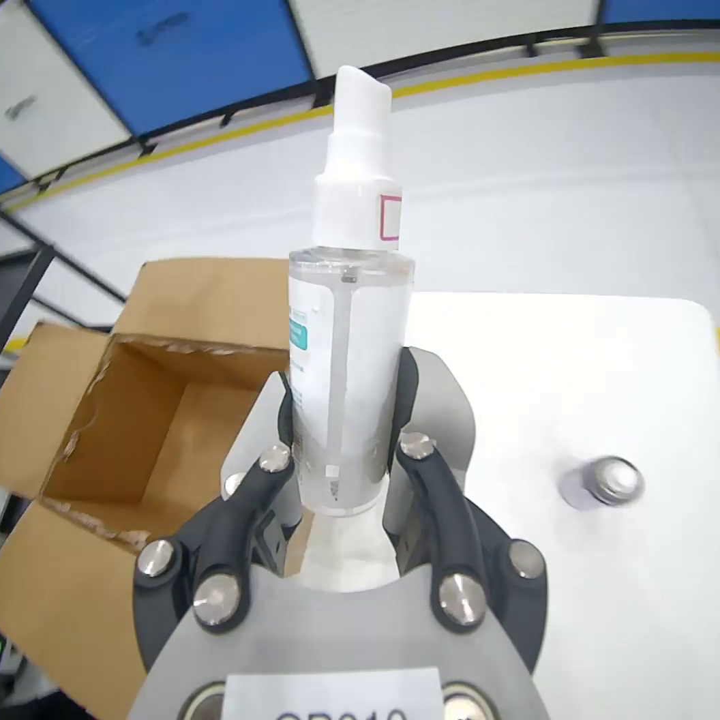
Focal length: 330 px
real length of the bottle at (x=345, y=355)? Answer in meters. Roughly 0.14 meters.
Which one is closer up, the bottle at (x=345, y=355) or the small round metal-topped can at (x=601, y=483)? It's the bottle.
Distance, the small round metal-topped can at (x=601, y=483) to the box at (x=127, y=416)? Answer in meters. Best guess: 0.59 meters.
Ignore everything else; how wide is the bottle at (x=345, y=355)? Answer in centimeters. About 4 centimeters, judging by the image.
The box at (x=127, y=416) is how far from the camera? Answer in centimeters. That's 48 centimeters.
